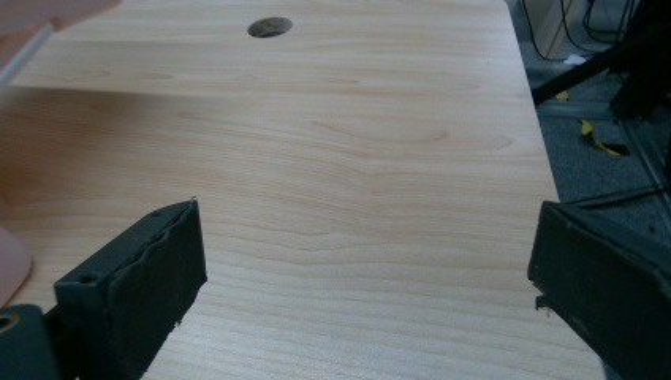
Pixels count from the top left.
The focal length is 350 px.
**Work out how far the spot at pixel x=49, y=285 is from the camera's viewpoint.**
about 0.190 m

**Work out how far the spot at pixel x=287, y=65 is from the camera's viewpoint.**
about 0.319 m

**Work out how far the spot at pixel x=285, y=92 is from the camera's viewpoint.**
about 0.291 m

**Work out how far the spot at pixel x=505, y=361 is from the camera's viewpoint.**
about 0.147 m

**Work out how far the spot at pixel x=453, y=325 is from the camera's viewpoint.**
about 0.159 m

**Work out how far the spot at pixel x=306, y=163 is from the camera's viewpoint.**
about 0.235 m

